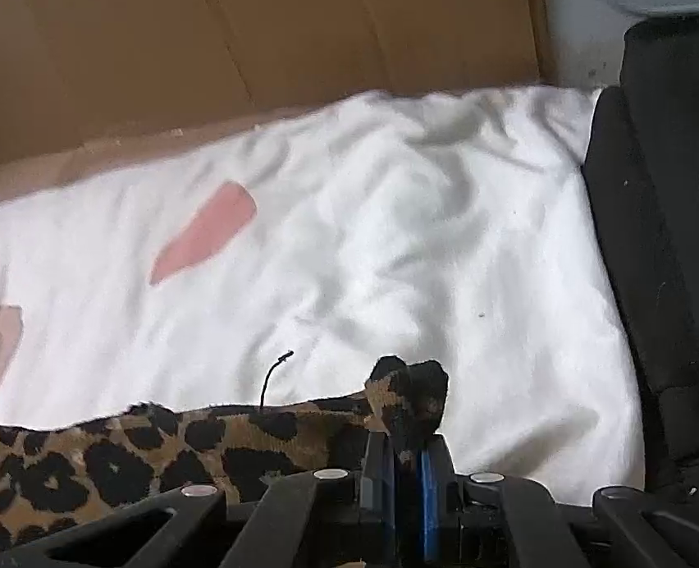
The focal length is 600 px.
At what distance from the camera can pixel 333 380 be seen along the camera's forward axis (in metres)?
0.248

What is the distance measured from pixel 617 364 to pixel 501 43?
25.5cm

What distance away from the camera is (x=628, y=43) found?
1.058ft

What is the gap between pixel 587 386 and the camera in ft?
0.678

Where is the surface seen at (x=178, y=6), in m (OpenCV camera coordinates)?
(-0.135, -0.212, 0.425)

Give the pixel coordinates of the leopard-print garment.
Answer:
[47,469]

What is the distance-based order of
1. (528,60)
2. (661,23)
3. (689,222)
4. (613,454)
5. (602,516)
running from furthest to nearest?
(528,60), (661,23), (689,222), (613,454), (602,516)

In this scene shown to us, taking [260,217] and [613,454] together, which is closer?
[613,454]

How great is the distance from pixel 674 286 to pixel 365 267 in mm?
142

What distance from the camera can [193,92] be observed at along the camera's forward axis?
483mm

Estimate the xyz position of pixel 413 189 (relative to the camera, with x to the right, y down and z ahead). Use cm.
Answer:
(3.3, -4.9, 31.1)

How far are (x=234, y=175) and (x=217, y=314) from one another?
11.6cm

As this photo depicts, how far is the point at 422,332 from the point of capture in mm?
253

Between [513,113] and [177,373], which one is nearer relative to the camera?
[177,373]

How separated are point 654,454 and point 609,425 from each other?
1.9 cm

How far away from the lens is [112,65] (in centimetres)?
48.5

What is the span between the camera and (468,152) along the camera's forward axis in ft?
1.062

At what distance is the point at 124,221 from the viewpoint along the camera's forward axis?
395 millimetres
